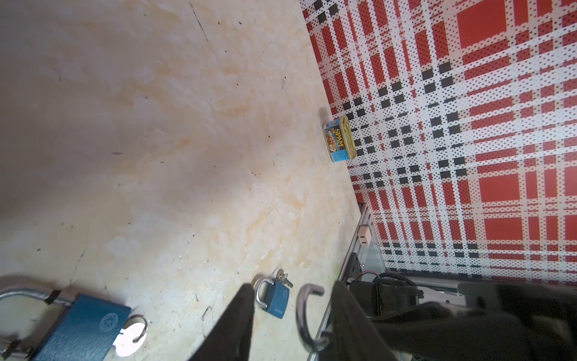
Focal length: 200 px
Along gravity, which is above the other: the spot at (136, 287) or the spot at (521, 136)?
the spot at (521, 136)

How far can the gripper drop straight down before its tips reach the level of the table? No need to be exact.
about 0.15 meters

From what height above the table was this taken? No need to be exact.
about 0.21 meters

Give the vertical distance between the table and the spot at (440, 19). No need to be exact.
about 0.26 meters

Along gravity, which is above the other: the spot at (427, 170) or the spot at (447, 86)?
the spot at (447, 86)

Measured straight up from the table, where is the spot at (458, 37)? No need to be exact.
about 0.29 meters

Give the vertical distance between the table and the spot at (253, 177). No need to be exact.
about 0.00 meters

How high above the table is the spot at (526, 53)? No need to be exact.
about 0.39 meters

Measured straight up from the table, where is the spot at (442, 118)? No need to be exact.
about 0.24 meters

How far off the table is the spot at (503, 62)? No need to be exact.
about 0.35 meters

